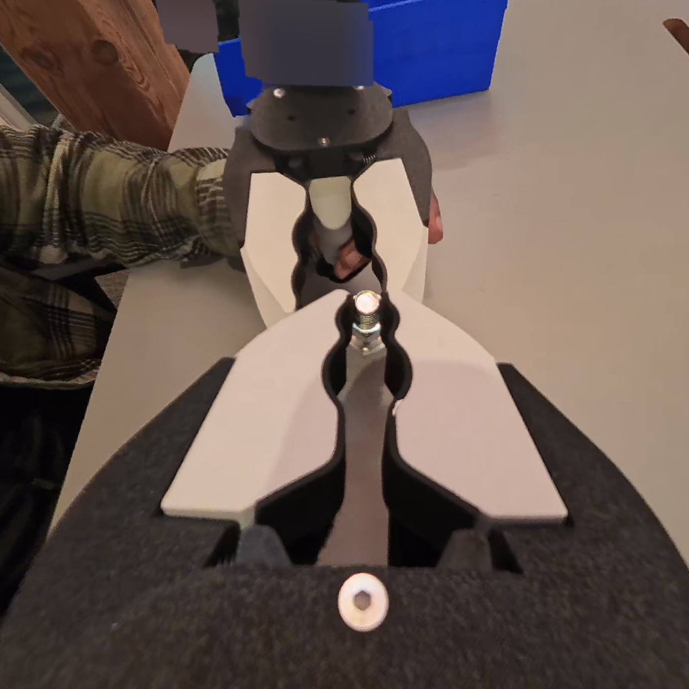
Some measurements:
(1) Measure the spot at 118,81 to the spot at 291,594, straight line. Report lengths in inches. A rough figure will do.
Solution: 32 in
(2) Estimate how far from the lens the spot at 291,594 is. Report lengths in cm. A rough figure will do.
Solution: 5 cm
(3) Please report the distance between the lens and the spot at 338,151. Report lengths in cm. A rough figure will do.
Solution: 19 cm
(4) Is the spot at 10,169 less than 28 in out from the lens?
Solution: yes
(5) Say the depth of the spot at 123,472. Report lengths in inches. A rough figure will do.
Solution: 3 in
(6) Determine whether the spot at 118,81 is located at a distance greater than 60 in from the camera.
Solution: no
